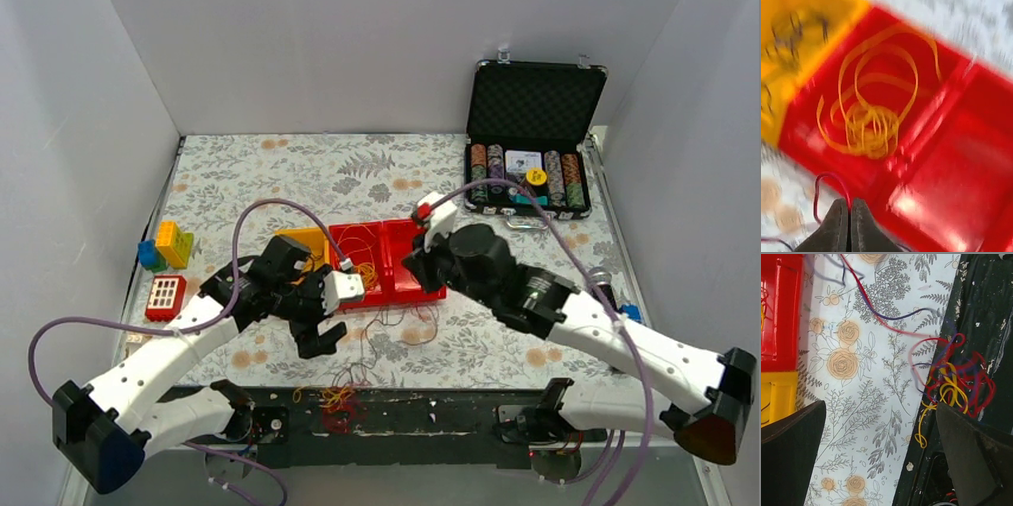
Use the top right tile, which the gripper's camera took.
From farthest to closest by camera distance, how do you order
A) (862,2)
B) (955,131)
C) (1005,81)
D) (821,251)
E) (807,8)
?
1. (807,8)
2. (955,131)
3. (862,2)
4. (1005,81)
5. (821,251)

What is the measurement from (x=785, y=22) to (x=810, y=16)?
0.032 meters

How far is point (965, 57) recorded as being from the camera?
0.358 metres

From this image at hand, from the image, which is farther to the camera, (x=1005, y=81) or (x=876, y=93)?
(x=876, y=93)

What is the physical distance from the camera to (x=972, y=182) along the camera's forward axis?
0.391 metres

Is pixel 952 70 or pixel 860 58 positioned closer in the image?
pixel 952 70

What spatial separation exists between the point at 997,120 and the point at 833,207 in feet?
0.994

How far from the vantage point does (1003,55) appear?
0.452 m

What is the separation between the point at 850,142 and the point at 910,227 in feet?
0.396

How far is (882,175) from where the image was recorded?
0.321 meters

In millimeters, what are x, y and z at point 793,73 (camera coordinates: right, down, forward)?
(-115, -64, 436)

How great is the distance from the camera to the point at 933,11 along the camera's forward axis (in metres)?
0.476

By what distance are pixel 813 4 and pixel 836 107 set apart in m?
0.126

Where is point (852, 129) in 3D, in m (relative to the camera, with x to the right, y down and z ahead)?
(-0.039, 0.004, 0.391)

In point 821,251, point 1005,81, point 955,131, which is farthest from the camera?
point 955,131

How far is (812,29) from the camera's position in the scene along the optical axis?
0.447m

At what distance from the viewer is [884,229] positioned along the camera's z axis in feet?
1.127

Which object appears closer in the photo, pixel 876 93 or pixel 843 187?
pixel 843 187

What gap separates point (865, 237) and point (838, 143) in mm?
312

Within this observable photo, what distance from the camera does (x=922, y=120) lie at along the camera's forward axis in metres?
0.334

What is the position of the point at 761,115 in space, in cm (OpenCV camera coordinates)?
(-13.4, -1.1, 37.1)

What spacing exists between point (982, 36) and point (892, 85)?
0.428 feet

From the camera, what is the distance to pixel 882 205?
33.3 centimetres
